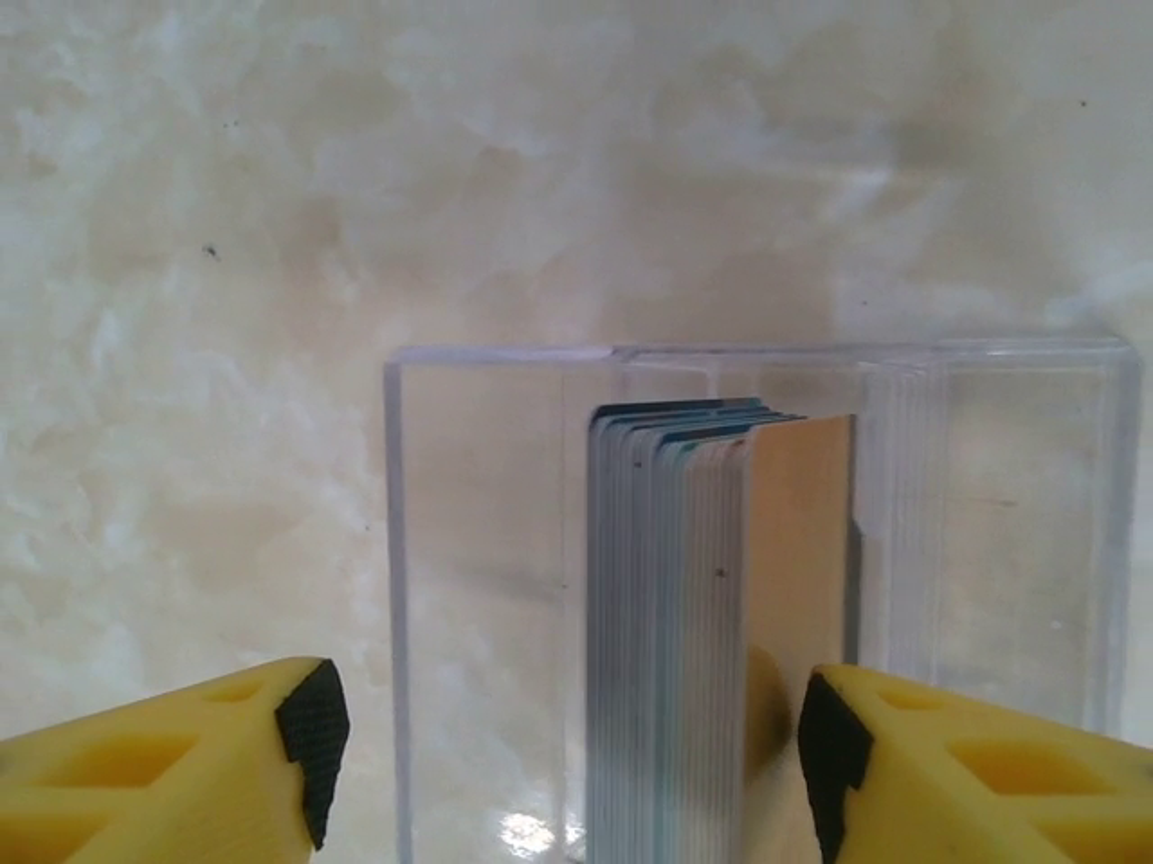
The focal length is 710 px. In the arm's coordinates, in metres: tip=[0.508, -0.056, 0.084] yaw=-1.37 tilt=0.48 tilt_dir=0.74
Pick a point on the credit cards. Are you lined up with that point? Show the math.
Credit cards: at (676, 612)
Where the gripper would land: (578, 685)
Error right in the image ≈ 0.014 m
Error up in the image ≈ 0.012 m
Image right, in the arm's axes = (cos(yaw), sin(yaw)) = (cos(-1.37), sin(-1.37)) = (0.199, -0.980)
Image up, in the arm's axes = (-sin(yaw), cos(yaw)) = (0.980, 0.199)
Move = error right * image right + error up * image up = 0.014 * (0.199, -0.980) + 0.012 * (0.980, 0.199) = (0.015, -0.011) m
Target = tip + move = (0.508, -0.056) + (0.015, -0.011) = (0.523, -0.067) m
Length of the move = sqrt(0.015^2 + (-0.011)^2) = 0.019 m
Lined up (within 0.02 m)? 0.019 < 0.02, so yes
